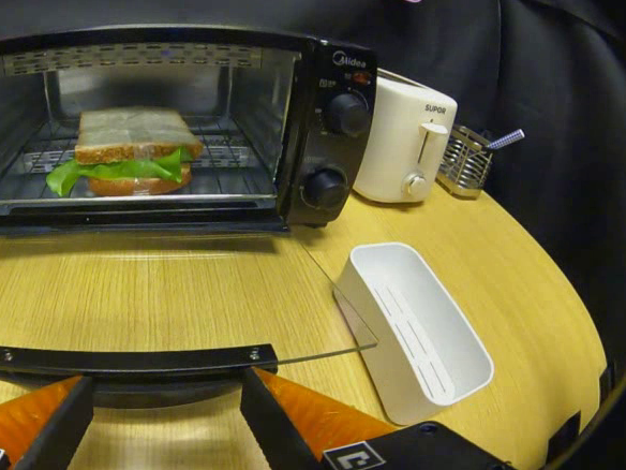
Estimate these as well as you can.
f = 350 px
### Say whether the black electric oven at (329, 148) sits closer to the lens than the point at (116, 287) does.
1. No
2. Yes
1

